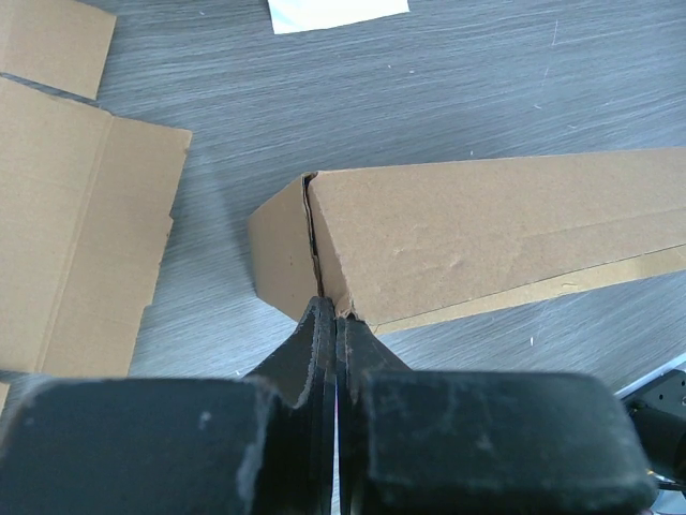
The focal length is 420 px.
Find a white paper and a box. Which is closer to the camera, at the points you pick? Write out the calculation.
White paper: at (292, 15), depth: about 32.4 cm
Box: at (89, 176), depth: about 27.8 cm
Depths: 27.8 < 32.4
Answer: box
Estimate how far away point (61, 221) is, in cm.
27.3
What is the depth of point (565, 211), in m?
0.167
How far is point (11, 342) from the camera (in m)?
0.262
